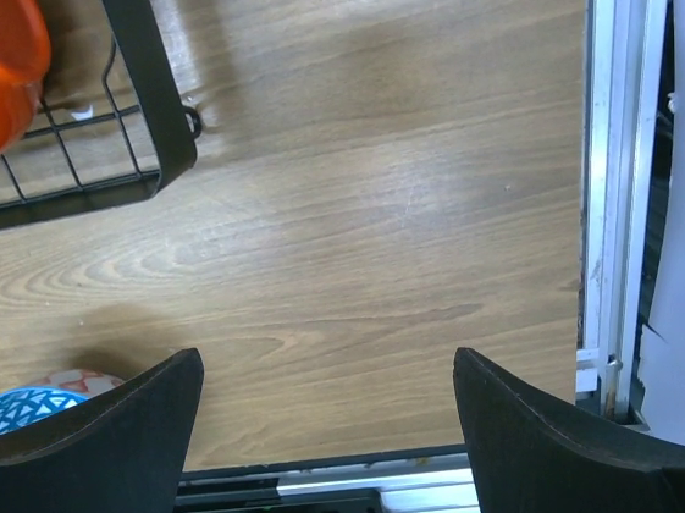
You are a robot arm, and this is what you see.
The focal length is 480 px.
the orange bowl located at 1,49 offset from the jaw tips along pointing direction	11 cm
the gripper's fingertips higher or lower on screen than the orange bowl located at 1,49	lower
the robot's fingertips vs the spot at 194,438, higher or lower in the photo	higher
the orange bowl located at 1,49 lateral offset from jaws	12 cm left
